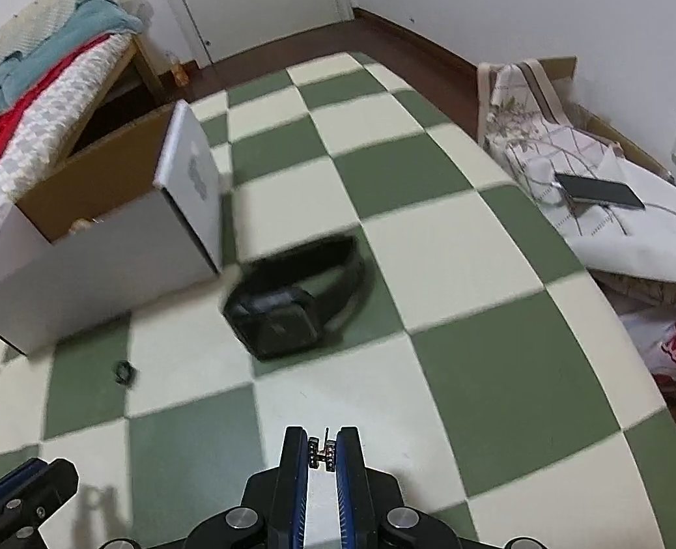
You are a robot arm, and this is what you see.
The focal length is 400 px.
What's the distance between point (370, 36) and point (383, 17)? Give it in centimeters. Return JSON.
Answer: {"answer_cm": 13.0}
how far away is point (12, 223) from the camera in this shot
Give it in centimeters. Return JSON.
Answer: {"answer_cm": 25.4}
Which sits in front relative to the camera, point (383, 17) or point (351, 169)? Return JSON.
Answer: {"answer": "point (351, 169)"}
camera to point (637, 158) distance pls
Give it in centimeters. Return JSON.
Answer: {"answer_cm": 60.4}
